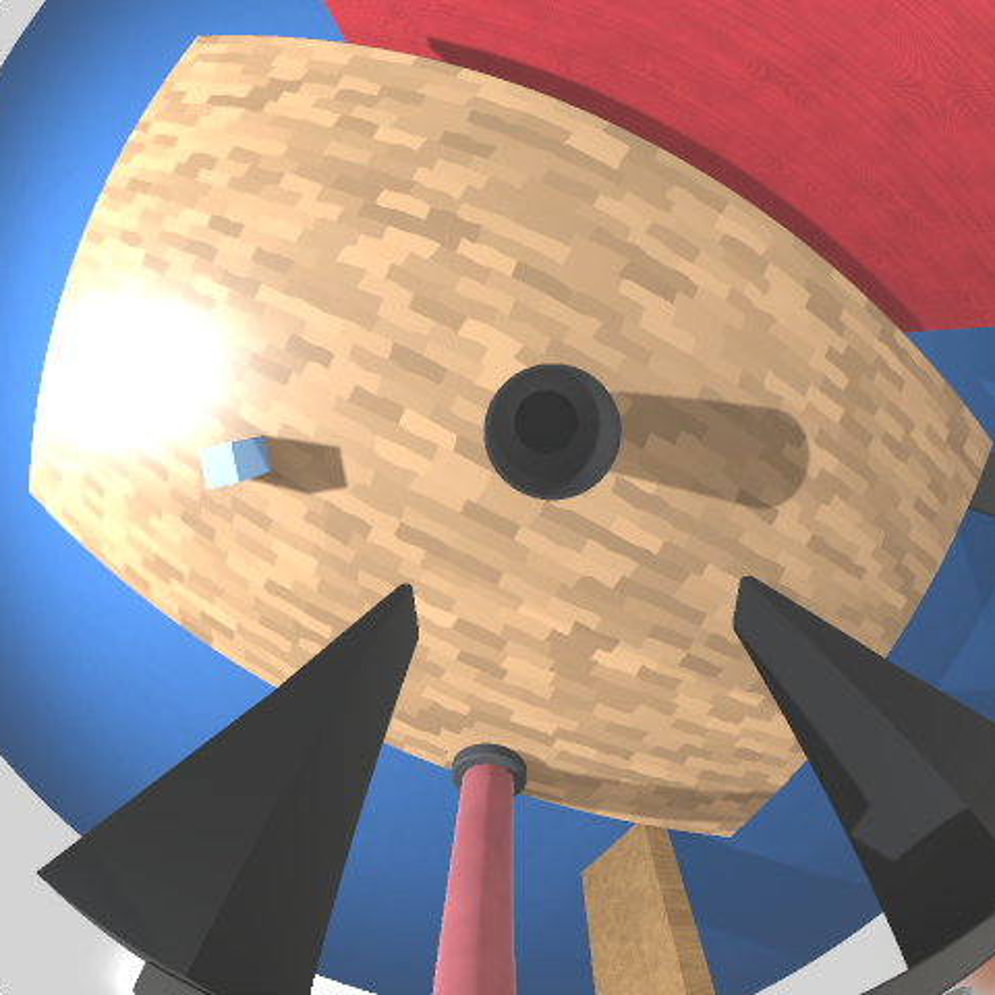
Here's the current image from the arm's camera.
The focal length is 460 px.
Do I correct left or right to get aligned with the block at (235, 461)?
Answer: Left
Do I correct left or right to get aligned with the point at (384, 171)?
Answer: Left
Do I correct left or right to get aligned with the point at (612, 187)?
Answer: Right
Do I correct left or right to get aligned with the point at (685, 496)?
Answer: Right
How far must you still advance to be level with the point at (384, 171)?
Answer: 30.1 centimeters
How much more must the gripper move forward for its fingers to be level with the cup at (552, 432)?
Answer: 28.5 centimeters
